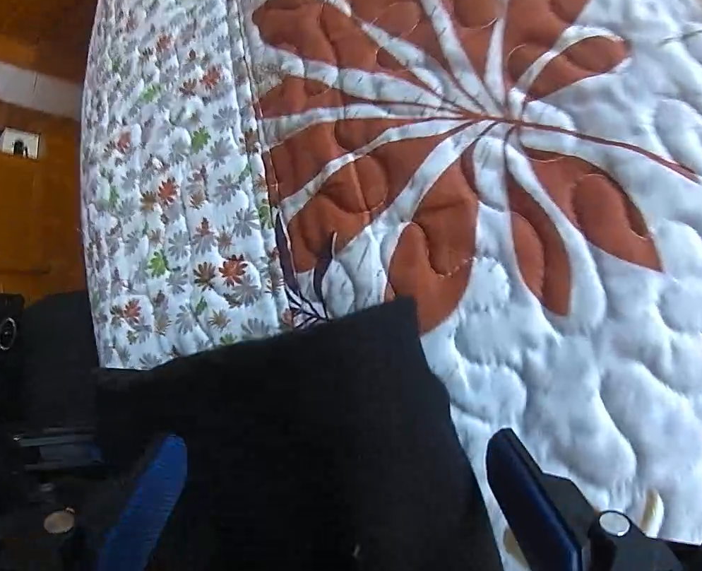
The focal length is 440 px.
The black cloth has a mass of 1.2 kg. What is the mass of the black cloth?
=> 1.2 kg
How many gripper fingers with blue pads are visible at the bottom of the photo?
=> Two
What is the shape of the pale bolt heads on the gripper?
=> Round
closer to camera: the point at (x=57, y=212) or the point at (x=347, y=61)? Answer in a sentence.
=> The point at (x=57, y=212) and the point at (x=347, y=61) differ in depth, and the closer of them is the point at (x=347, y=61).
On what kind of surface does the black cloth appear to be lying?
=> A floral quilt
